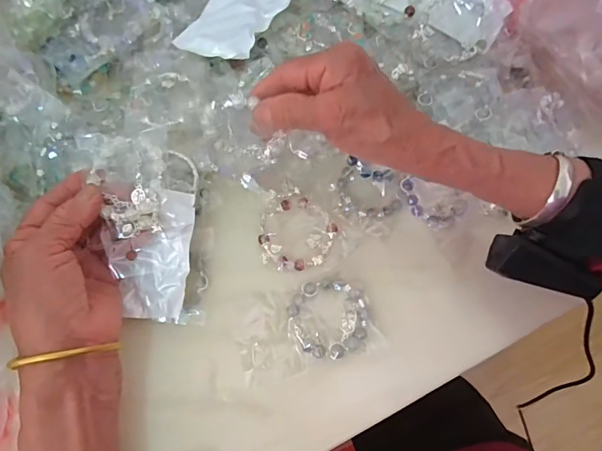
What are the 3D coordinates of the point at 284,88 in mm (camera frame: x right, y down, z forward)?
(-11, -92, 272)

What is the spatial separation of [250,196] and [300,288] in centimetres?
8.8

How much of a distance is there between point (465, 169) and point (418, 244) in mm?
94

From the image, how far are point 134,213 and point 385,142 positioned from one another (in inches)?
6.89

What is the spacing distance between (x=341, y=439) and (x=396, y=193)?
0.641 feet

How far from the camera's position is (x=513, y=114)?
35.5cm

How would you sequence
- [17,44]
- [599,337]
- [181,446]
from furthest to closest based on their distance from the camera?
[599,337]
[17,44]
[181,446]

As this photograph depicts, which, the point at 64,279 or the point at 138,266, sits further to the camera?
the point at 138,266

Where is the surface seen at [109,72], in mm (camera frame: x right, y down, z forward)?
(-183, -145, 383)

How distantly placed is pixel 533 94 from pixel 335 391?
0.988ft

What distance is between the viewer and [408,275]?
32.1cm

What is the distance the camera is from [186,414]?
0.281 meters

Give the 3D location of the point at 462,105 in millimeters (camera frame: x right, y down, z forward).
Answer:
(148, -110, 370)

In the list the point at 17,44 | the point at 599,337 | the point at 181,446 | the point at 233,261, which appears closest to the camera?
the point at 181,446

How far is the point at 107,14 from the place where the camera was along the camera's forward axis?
0.378m

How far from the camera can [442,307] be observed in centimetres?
31.1

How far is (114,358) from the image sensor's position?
0.851 ft

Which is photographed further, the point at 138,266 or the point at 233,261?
the point at 233,261

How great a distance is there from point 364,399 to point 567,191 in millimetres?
193

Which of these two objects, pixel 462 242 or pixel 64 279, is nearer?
pixel 64 279

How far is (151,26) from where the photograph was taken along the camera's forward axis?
0.375m

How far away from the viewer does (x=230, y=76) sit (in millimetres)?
371

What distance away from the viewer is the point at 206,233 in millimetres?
327
